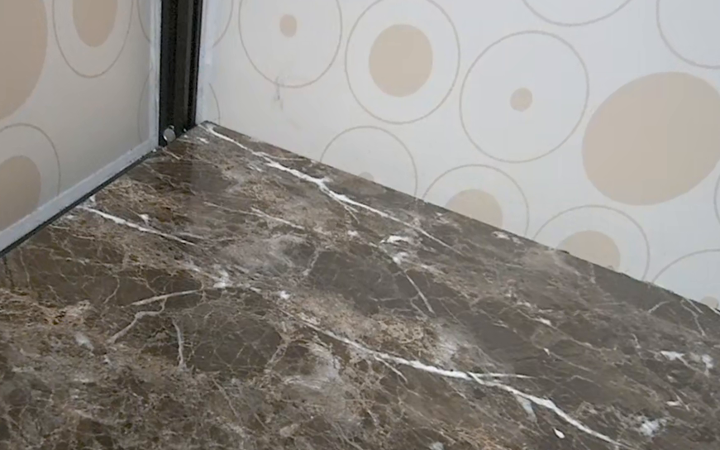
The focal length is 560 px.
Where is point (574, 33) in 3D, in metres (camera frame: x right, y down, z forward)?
(0.170, -0.141, 0.503)

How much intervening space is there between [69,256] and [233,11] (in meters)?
0.307

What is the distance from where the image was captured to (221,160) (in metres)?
0.510

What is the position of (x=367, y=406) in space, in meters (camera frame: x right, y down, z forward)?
(0.003, 0.099, 0.313)

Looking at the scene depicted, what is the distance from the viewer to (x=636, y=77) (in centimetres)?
50.5

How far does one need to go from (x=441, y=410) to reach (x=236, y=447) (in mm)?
126

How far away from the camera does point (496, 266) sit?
47.9 centimetres

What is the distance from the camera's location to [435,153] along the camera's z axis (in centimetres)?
56.5

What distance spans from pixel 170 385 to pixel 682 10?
0.457 m

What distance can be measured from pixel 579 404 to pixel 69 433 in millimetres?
304

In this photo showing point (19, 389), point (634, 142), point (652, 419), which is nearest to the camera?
point (19, 389)

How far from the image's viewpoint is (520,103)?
0.533 m

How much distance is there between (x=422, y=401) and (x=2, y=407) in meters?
0.229

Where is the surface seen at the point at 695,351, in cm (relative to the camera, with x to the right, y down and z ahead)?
(25.2, 9.4, 45.0)

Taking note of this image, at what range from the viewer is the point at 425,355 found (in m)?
0.365

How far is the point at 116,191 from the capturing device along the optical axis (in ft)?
1.402

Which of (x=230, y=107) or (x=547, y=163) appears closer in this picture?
(x=547, y=163)

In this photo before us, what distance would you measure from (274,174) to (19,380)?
0.292 m

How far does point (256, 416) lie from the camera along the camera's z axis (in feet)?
0.940

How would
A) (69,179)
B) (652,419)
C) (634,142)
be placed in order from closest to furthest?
(652,419), (69,179), (634,142)

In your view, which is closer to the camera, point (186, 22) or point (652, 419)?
point (652, 419)

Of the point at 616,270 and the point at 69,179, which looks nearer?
the point at 69,179

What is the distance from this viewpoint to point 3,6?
1.208 ft
